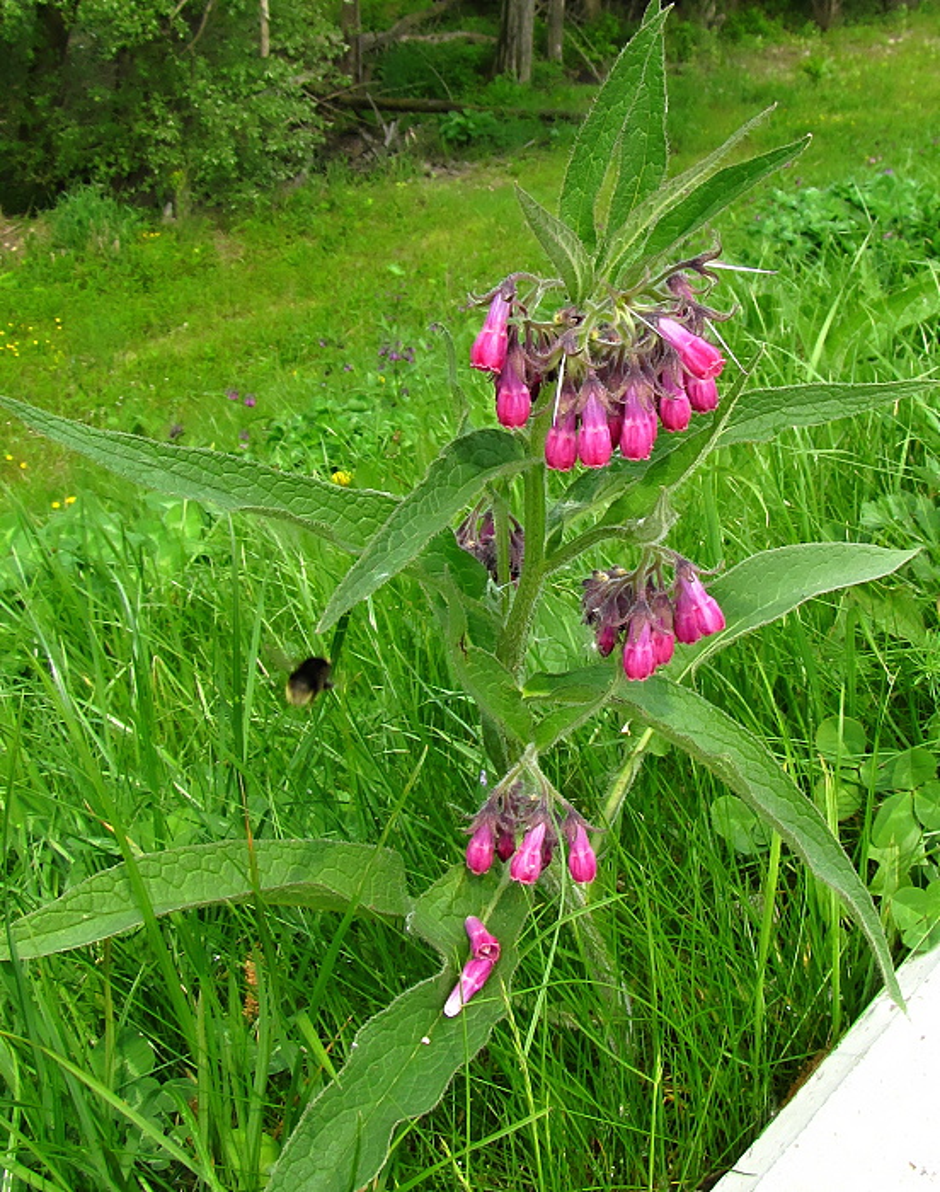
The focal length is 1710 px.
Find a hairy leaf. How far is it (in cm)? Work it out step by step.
Pixel: (760, 792)
Edges: (654, 676), (899, 1003)
Apparent span = sqrt((899 - 654)^2 + (1003 - 676)^2) = 409 px
True span ≈ 6.5 cm
Depth = focal length * true span / apparent span = 1710 * 6.5 / 409 = 27.2 cm
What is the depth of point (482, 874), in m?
0.30
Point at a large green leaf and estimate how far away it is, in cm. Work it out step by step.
Pixel: (741, 607)
Edges: (527, 699), (915, 552)
Apparent span = sqrt((915 - 527)^2 + (699 - 552)^2) = 415 px
True span ≈ 7.4 cm
Depth = focal length * true span / apparent span = 1710 * 7.4 / 415 = 30.5 cm
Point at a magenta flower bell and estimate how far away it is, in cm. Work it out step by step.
Pixel: (474, 966)
Edges: (453, 1017), (486, 928)
Apparent span = sqrt((486 - 453)^2 + (1017 - 928)^2) = 95 px
True span ≈ 1.5 cm
Depth = focal length * true span / apparent span = 1710 * 1.5 / 95 = 27.0 cm
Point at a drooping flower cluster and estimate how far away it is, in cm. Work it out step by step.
Pixel: (603, 366)
Edges: (474, 366), (722, 356)
Apparent span = sqrt((722 - 474)^2 + (366 - 356)^2) = 248 px
True span ≈ 3.8 cm
Depth = focal length * true span / apparent span = 1710 * 3.8 / 248 = 26.2 cm
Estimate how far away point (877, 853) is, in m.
0.34
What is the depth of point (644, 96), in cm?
26.8
